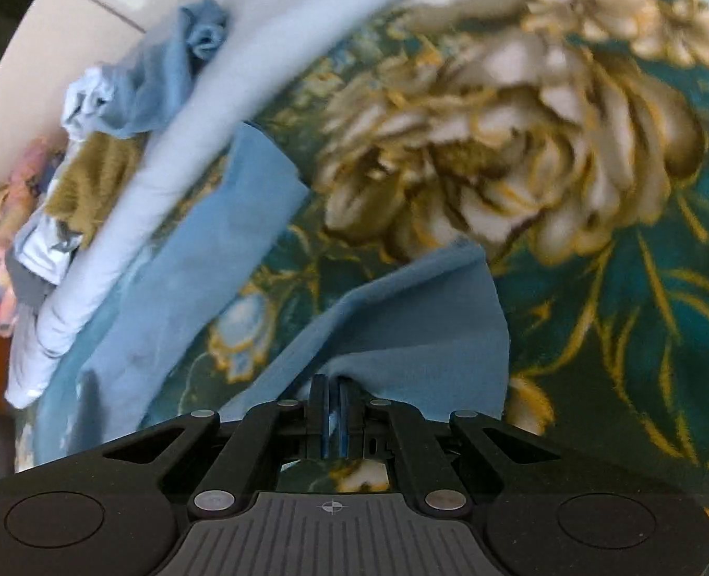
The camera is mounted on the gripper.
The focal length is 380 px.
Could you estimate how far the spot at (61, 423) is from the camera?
476 mm.
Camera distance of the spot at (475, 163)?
184 mm.
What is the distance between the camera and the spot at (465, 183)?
184 mm.
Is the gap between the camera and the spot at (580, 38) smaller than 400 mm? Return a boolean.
True
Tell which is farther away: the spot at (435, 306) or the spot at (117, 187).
The spot at (117, 187).
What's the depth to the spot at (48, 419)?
520 mm.
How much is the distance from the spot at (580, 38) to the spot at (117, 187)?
469 mm.
